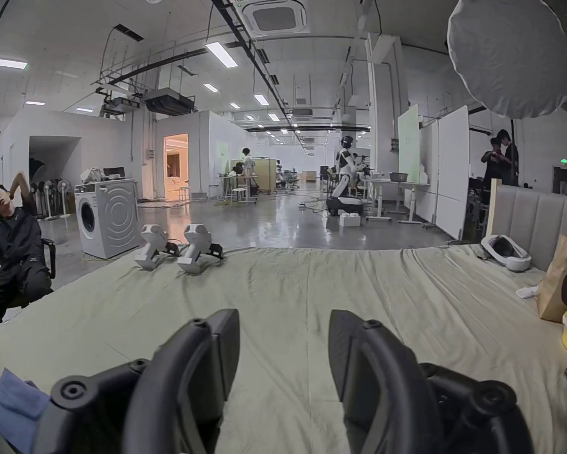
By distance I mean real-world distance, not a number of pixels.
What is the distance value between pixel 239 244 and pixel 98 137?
5.994 metres

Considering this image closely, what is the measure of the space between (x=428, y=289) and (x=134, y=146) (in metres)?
7.986

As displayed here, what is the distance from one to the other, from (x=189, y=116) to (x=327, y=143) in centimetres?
465.3

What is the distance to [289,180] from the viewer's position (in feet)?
22.651

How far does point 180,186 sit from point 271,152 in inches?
129.48

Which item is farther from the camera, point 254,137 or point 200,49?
point 254,137

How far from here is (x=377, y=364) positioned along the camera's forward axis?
0.208 ft

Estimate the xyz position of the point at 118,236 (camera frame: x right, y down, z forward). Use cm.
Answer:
(-184.3, 12.8, 205.0)

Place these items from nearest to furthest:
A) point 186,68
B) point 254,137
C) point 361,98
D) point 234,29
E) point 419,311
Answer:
point 419,311
point 234,29
point 186,68
point 361,98
point 254,137

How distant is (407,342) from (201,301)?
1.807ft

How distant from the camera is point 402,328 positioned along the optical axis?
46.1 cm

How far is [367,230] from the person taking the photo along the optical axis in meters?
3.296

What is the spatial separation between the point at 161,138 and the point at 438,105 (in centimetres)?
927.0

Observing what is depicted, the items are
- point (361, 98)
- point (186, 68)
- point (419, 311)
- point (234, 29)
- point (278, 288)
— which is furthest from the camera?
point (361, 98)

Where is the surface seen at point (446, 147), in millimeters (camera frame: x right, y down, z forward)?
(2443, -1169, 2602)

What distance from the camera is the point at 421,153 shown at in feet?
11.794

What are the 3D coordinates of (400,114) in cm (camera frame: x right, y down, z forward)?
(319.0, -305.2, 499.9)

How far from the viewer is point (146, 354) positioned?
363 millimetres

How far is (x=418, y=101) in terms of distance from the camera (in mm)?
5271

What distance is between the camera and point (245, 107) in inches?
284.20

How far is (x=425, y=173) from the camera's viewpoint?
11.385ft

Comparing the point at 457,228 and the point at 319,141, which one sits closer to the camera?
the point at 457,228
